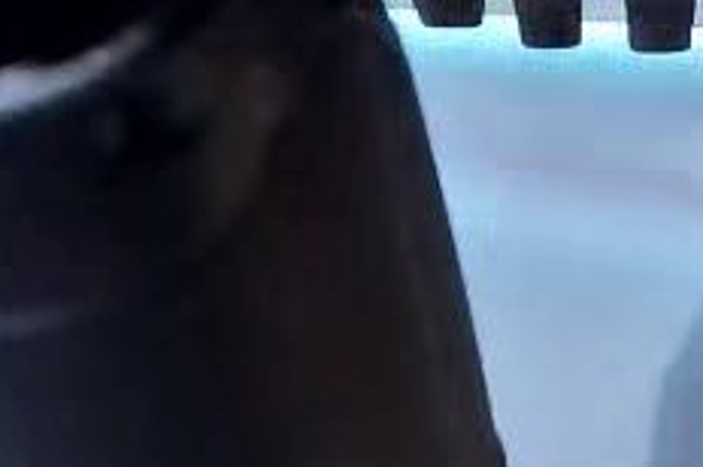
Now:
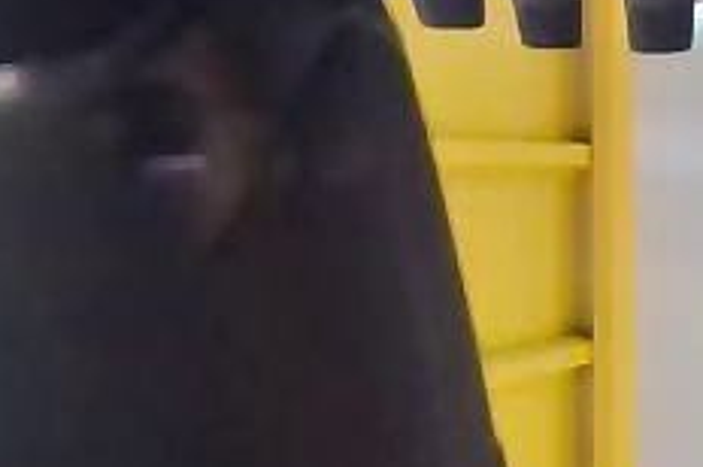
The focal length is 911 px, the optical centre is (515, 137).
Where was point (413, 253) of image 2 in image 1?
on the gripper
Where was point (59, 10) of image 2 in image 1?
on the gripper
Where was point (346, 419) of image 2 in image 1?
on the gripper
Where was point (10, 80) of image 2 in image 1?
on the gripper
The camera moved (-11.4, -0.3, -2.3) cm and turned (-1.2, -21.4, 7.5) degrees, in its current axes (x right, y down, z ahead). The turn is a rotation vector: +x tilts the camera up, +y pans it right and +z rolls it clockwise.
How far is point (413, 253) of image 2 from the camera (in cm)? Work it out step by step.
Match in image 1: it moves with the camera, so can't triangulate
Depth ≈ 6.3 cm
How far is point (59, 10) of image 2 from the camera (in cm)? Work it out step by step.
Match in image 1: it moves with the camera, so can't triangulate
Depth ≈ 5.0 cm
